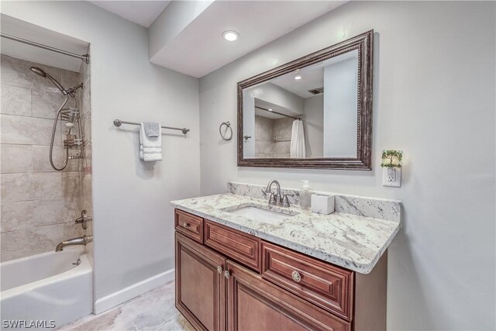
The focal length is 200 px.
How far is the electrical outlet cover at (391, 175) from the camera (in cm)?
105.2
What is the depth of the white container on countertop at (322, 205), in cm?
120.4
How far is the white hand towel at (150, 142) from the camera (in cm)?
180.7
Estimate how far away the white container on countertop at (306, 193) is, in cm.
131.2
